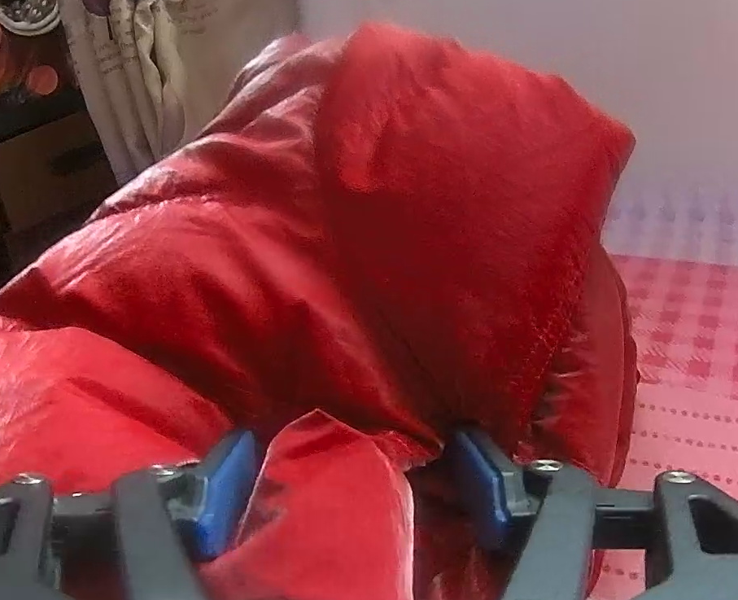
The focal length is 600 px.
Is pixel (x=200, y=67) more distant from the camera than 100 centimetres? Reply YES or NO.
NO

